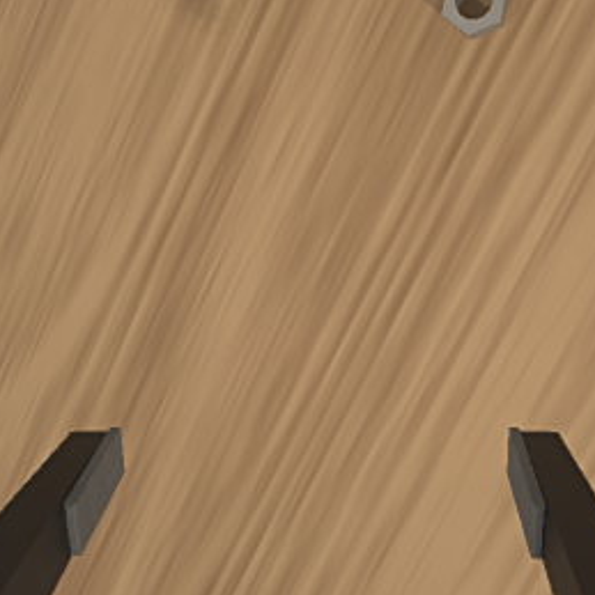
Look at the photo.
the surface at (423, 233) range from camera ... 262 millimeters
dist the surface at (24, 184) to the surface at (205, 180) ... 82 millimeters
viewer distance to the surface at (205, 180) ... 288 millimeters
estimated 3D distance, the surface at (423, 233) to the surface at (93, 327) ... 139 millimeters
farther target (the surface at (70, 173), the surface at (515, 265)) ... the surface at (70, 173)
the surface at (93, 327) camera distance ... 315 millimeters
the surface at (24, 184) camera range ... 317 millimeters
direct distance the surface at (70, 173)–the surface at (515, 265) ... 177 millimeters
